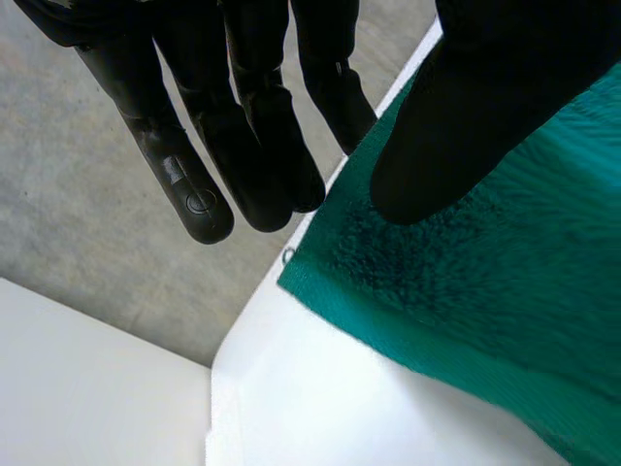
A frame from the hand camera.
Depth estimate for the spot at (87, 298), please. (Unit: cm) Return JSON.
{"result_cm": 56.2}

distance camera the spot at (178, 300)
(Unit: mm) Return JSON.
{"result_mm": 596}

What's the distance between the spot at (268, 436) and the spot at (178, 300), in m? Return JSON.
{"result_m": 0.307}

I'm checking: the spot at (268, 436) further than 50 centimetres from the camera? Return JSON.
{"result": false}

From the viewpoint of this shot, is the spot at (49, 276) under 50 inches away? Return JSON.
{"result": true}

